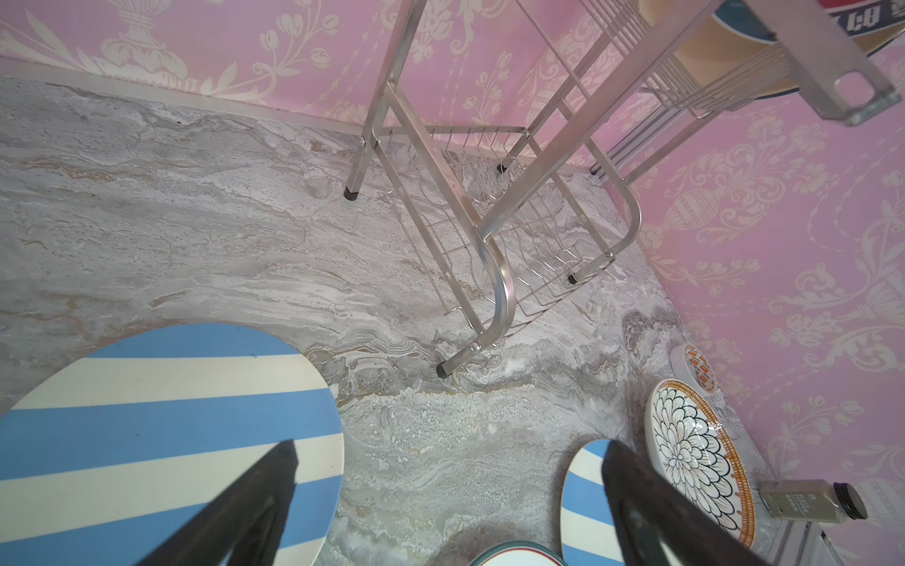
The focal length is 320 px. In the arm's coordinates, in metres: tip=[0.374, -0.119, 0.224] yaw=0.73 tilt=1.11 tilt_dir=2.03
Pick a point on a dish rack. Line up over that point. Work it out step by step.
Dish rack: pixel (516, 244)
Where the gripper would land: (318, 486)
Error right in the picture ~ 0.246 m
Error up in the picture ~ 0.315 m
Picture right, in the arm's axes = (cos(yaw), sin(yaw)) = (cos(0.73), sin(0.73)) = (0.745, 0.667)
Picture up, in the arm's axes = (-sin(yaw), cos(yaw)) = (-0.667, 0.745)
Move = error right * picture right + error up * picture up = 0.246 * (0.745, 0.667) + 0.315 * (-0.667, 0.745) = (-0.027, 0.399) m
Target = tip + move = (0.374, -0.119) + (-0.027, 0.399) = (0.347, 0.280) m
Length of the move = sqrt((-0.027)**2 + 0.399**2) = 0.400 m
Lined up before moving (within 0.02 m)? 0.400 >= 0.02, so no
